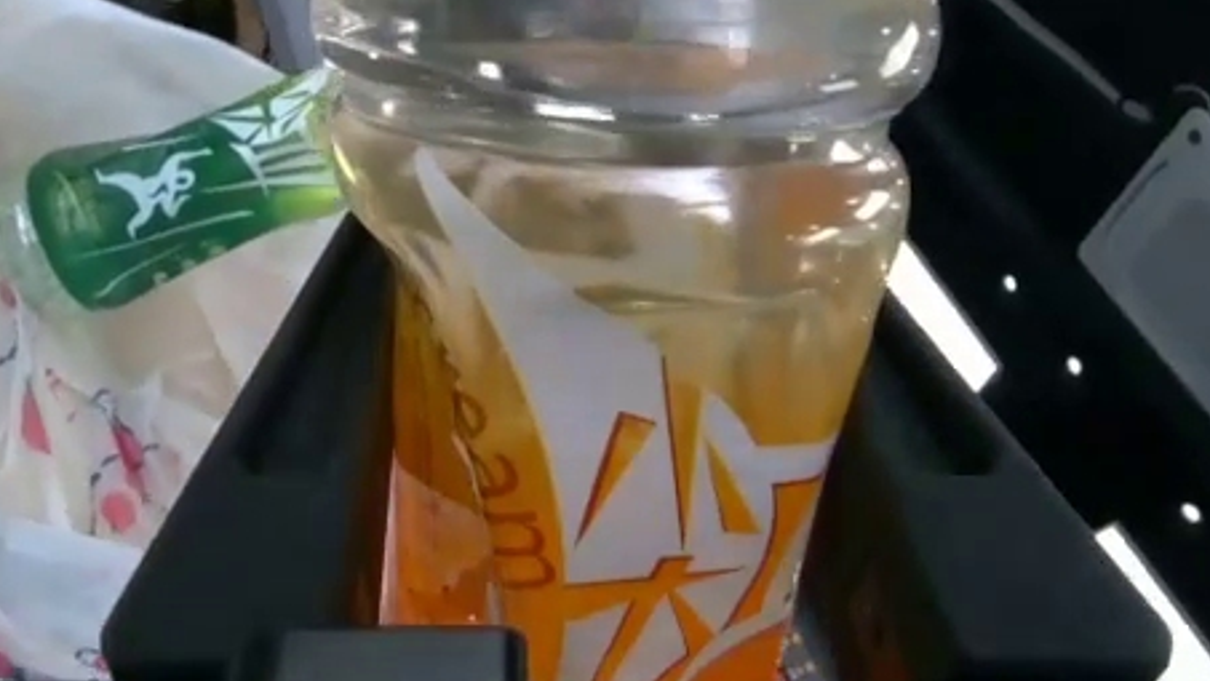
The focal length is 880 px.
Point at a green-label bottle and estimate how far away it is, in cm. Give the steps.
Position in the image: (166, 206)
Opposite edges: (163, 135), (205, 262)
Apparent span = sqrt((205 - 163)**2 + (262 - 135)**2) = 134 px
Real span ~ 5.6 cm
Depth = focal length * real span / apparent span = 880 * 5.6 / 134 = 36.8 cm
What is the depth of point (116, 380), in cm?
40.2
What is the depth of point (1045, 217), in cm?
306.8
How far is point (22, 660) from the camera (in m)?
0.234
